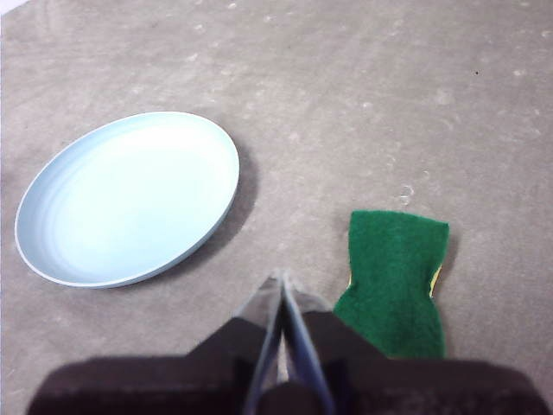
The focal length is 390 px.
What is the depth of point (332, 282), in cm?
29.2
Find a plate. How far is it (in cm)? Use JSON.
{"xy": [136, 194], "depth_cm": 37.1}
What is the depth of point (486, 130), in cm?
36.4
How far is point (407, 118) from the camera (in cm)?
39.0
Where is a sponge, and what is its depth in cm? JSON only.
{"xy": [398, 248], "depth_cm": 26.4}
